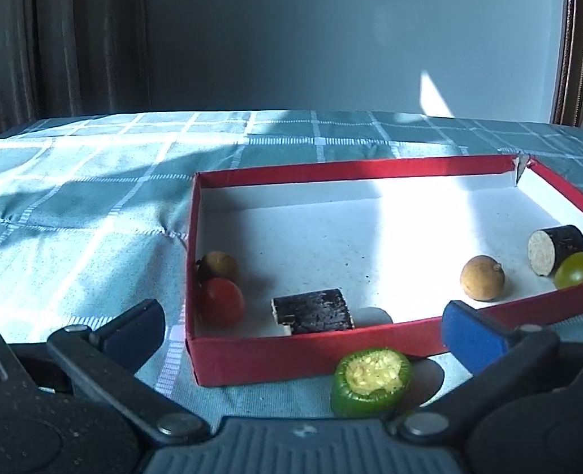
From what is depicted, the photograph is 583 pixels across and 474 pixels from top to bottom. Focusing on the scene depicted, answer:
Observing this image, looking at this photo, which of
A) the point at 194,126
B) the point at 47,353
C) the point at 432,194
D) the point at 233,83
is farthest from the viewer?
the point at 233,83

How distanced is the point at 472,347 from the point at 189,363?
0.147 meters

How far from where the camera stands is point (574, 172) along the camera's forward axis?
1.468ft

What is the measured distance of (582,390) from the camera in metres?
0.061

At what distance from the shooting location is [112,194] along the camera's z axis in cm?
37.2

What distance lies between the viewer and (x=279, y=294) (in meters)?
0.256

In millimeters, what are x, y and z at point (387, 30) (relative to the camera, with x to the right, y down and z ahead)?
(259, -558, 1026)

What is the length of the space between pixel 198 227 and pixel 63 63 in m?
0.872

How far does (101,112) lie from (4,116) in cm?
42.9

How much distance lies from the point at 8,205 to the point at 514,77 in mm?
1161

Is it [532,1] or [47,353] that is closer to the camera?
[47,353]

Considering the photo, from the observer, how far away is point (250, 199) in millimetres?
347

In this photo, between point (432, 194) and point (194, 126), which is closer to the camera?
point (432, 194)

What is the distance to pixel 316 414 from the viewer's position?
184 millimetres

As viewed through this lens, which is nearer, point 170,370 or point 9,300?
point 170,370

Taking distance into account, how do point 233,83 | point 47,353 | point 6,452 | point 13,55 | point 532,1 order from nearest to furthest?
point 6,452
point 47,353
point 13,55
point 532,1
point 233,83

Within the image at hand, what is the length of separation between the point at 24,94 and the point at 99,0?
411mm

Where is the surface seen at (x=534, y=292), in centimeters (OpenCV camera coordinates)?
(16.5, 4.1, 25.2)

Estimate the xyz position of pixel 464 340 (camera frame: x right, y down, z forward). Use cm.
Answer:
(5.2, 3.2, 11.7)

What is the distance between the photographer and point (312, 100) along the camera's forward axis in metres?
1.176

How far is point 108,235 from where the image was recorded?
0.311m

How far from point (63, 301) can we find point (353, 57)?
3.451 ft

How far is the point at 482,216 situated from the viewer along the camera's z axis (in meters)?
0.341
